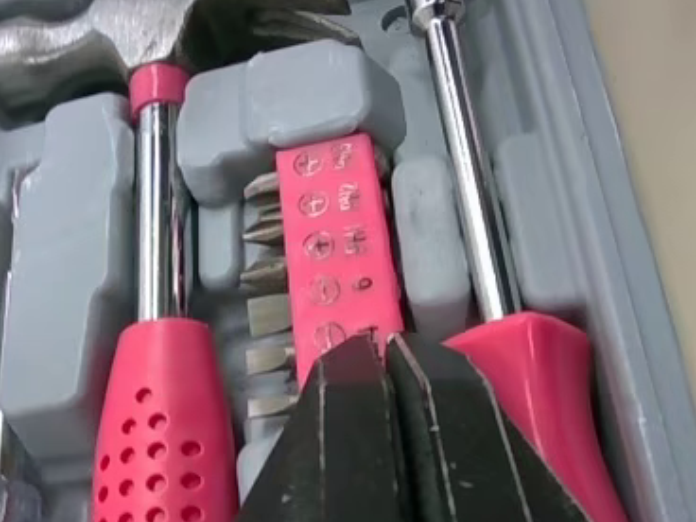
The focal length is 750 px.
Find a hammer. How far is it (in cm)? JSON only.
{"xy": [154, 21], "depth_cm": 14.5}
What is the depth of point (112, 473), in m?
0.109
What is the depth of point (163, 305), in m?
0.121
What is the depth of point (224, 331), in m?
0.124
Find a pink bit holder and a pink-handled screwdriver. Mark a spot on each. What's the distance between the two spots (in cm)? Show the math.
Pink bit holder: pixel (339, 250), depth ~ 11.4 cm
Pink-handled screwdriver: pixel (553, 420), depth ~ 9.3 cm
Offset in the image plane ~ 3.6 cm
Depth offset = 11.4 - 9.3 = 2.1 cm
Straight-line distance = sqrt(offset in the image plane**2 + depth offset**2) = sqrt(3.6**2 + 2.1**2) = 4.2 cm
